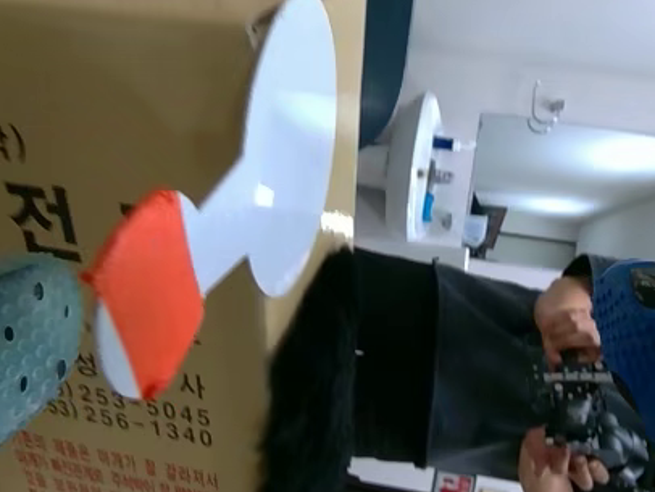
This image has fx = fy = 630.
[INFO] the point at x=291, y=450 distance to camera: 173 mm.
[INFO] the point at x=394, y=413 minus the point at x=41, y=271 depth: 884 mm.
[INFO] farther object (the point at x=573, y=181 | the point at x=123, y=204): The point at x=573, y=181.
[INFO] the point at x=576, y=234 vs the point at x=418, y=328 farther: The point at x=576, y=234.
